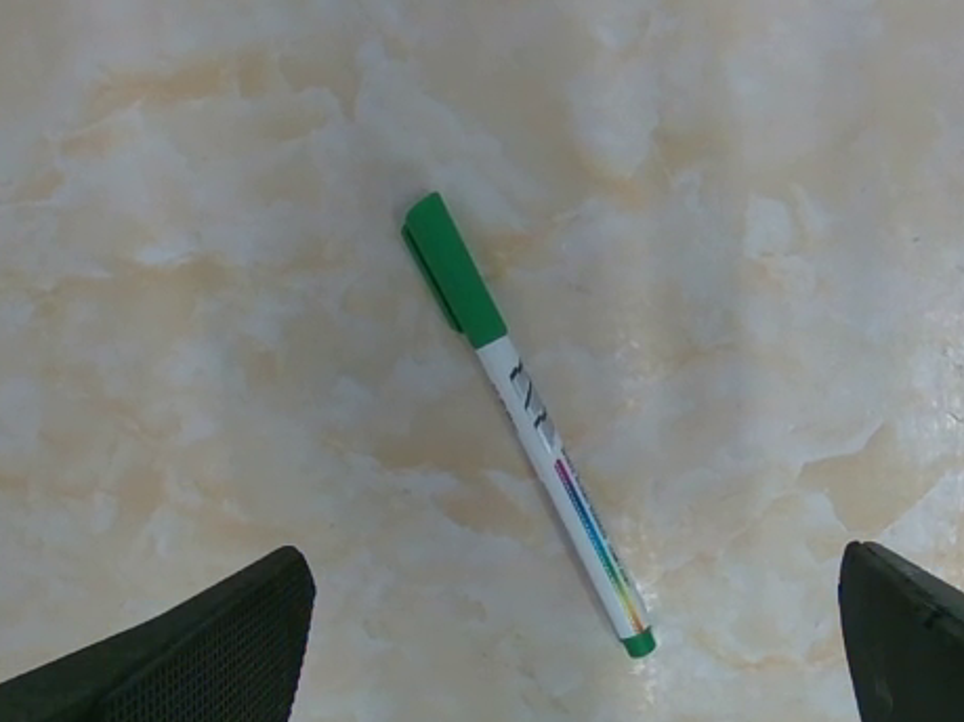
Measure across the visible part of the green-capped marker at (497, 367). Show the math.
Actual span ≈ 14.2 cm
Endpoints: (416, 204), (642, 656)
Span in the image = √((642 - 416)² + (656 - 204)²) = 505 px
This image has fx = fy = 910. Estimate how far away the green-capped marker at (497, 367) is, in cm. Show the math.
Depth = focal length · actual span / span in the image = 910 · 14.2 / 505 = 25.6 cm
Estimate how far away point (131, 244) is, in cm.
24.9
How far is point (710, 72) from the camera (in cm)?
24.6
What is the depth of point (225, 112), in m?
0.244
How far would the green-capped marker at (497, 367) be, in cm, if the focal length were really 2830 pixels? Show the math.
Depth = focal length · actual span / span in the image = 2830 · 14.2 / 505 = 79.6 cm
